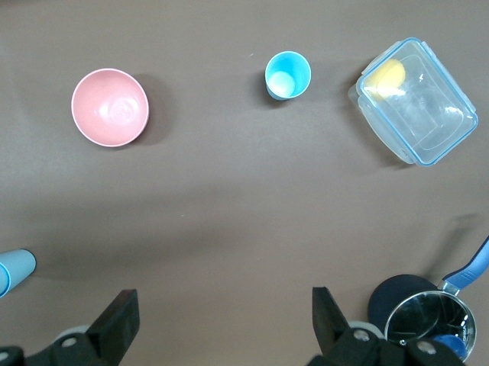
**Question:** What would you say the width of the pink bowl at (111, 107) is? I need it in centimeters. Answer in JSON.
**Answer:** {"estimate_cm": 13.2}

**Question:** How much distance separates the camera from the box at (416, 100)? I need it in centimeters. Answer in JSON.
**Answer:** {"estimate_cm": 53.0}

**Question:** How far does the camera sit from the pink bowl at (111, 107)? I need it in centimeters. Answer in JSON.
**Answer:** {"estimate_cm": 55.4}

